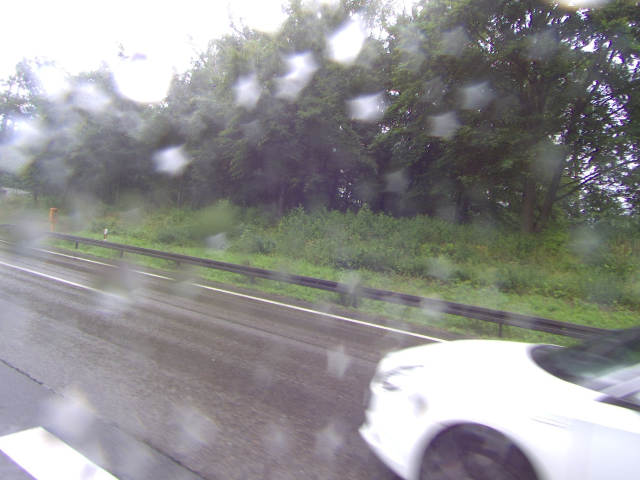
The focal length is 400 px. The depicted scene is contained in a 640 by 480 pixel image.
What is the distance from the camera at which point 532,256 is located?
15.0m

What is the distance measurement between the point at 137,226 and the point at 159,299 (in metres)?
17.7

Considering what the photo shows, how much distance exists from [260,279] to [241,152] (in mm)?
9039

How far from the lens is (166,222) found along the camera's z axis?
24843mm

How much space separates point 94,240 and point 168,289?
1109 cm

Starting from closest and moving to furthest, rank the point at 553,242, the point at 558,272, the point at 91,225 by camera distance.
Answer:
the point at 558,272, the point at 553,242, the point at 91,225

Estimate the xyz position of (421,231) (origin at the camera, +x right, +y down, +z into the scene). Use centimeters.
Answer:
(439, -34, 1716)

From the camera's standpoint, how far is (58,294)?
7706 millimetres

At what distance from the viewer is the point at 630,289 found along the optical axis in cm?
1118

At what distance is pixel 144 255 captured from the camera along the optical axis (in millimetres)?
18918

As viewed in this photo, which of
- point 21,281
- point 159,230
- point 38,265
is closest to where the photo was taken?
point 21,281

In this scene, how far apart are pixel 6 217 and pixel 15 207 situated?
300cm

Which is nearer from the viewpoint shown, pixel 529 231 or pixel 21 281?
pixel 21 281

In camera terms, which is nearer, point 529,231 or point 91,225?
point 529,231

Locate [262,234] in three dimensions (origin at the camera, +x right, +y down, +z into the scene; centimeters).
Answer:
(-287, -26, 1973)

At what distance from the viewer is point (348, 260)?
15.2m

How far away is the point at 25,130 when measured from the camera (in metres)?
37.2

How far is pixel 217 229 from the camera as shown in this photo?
20411mm

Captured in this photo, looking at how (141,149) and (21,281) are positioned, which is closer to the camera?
(21,281)

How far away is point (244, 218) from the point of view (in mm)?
23501

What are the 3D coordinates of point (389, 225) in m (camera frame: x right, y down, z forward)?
(3.21, -0.65, 18.41)

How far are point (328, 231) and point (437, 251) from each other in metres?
5.74

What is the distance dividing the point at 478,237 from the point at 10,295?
16.5 meters
